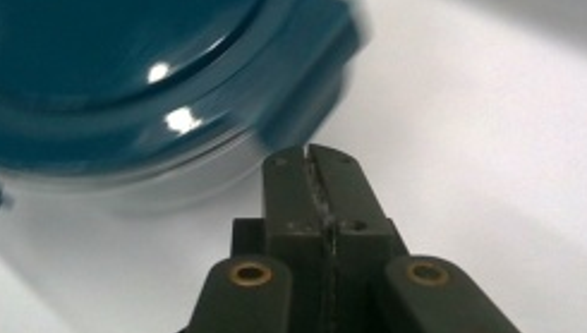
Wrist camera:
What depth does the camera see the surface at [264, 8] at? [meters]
0.147 m.
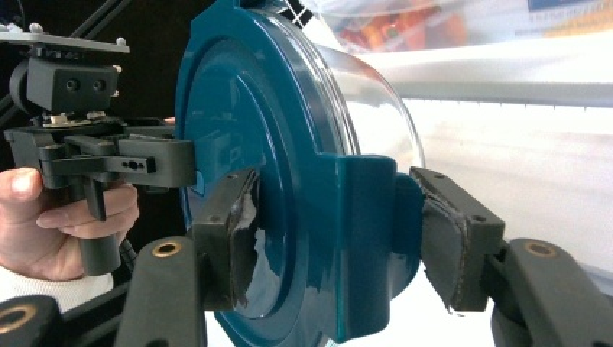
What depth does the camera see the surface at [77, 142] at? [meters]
0.170 m.
